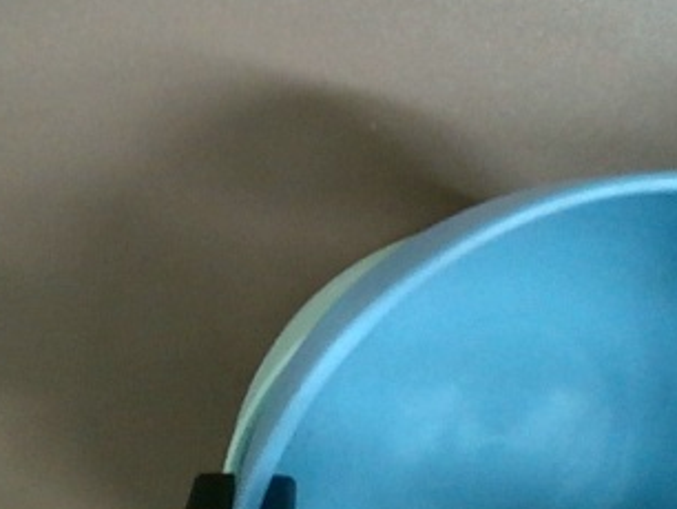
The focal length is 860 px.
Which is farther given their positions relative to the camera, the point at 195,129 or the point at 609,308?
the point at 195,129

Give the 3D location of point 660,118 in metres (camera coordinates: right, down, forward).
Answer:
(0.086, -0.036, 0.232)

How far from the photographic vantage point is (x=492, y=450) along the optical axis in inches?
7.57

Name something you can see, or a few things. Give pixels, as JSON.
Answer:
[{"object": "green bowl", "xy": [271, 395]}]

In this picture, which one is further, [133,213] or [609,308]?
[133,213]

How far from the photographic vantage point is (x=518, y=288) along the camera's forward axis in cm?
17.8

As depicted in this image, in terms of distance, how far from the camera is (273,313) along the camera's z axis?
236mm

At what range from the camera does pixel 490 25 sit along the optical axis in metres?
0.216

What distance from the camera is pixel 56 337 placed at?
22.9 centimetres

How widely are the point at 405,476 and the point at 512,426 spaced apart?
0.026 m

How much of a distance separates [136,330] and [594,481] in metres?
0.122

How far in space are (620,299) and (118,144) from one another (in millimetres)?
123

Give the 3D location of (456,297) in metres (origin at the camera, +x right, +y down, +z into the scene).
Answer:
(0.024, 0.009, 0.177)

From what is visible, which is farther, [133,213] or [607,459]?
[133,213]

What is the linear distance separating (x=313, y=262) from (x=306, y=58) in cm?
5.5

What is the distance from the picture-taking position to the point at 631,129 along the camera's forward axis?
0.761 ft

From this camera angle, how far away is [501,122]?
0.226 m

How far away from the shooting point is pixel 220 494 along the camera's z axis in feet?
0.499
